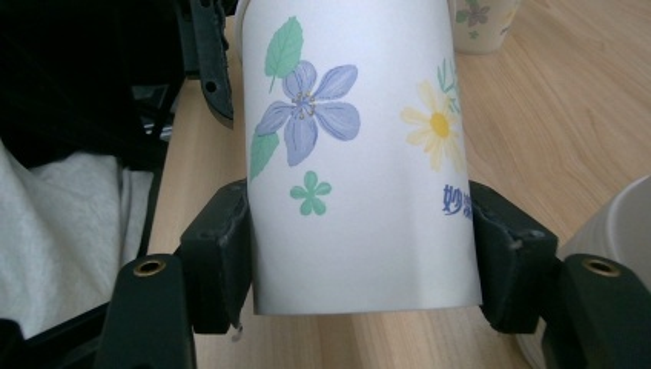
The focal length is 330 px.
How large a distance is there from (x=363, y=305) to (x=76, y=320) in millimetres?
188

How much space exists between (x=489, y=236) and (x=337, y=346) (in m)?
0.140

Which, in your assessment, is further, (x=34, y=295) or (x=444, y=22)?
(x=34, y=295)

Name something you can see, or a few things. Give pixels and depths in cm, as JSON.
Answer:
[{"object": "paper cup", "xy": [361, 177], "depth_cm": 7.2}]

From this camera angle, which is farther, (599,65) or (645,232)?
(599,65)

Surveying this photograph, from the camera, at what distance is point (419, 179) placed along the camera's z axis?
73 mm

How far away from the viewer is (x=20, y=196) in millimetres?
205

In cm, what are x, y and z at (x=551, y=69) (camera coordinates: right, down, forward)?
(20.4, -10.2, 29.7)

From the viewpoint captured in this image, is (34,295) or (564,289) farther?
(34,295)

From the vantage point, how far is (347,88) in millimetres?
74

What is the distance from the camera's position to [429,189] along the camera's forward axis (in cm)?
7.4

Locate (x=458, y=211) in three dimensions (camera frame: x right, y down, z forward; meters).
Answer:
(0.031, 0.006, 0.077)

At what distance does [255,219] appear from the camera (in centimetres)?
8.3

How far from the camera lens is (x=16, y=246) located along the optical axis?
19.6 cm

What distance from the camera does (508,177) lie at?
0.237 m

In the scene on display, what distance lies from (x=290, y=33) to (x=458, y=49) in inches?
11.80

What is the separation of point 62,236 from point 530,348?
0.922ft

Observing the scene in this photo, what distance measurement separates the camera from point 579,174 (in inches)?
9.11
